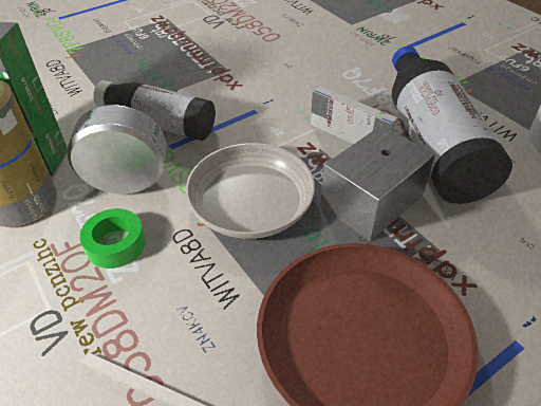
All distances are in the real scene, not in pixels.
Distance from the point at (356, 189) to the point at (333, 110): 0.134 meters
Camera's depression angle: 47 degrees
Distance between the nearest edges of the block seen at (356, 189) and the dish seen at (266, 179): 0.007 meters
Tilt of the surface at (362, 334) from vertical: 90 degrees
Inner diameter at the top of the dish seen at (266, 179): 0.115 meters
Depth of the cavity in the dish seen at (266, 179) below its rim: 0.019 meters
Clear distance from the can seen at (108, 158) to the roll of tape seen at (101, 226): 0.033 meters
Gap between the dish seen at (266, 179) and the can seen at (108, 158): 0.024 meters
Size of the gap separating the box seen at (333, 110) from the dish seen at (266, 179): 0.070 meters
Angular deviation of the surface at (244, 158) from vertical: 39 degrees
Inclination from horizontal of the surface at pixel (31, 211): 90 degrees
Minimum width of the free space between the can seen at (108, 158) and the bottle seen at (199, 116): 0.043 meters
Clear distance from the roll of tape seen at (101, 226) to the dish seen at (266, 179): 0.045 meters
